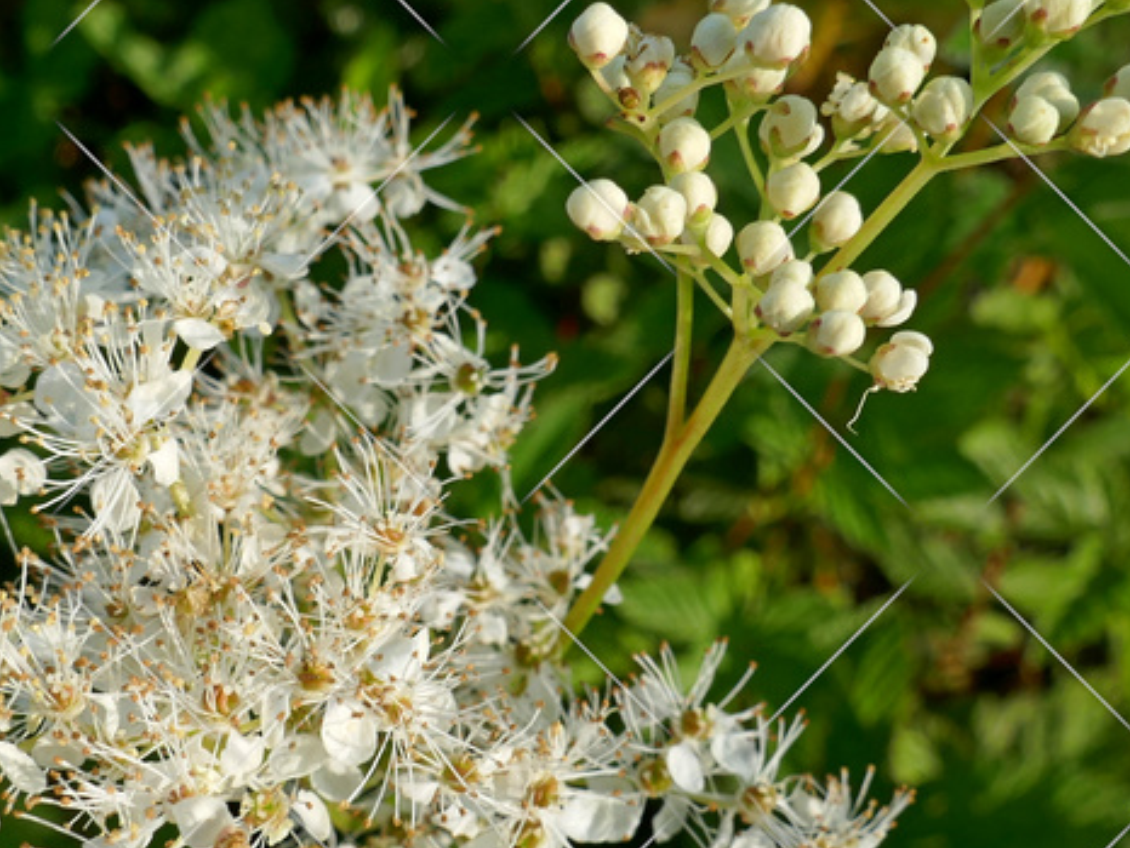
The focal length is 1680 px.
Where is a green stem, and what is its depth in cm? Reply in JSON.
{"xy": [660, 483], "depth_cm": 8.5}
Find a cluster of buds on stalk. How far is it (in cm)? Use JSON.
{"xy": [895, 110], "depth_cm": 8.0}
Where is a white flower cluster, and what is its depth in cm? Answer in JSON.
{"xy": [241, 611], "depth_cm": 8.0}
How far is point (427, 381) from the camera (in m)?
0.093
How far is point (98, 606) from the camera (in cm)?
8.4
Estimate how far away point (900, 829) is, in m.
0.113
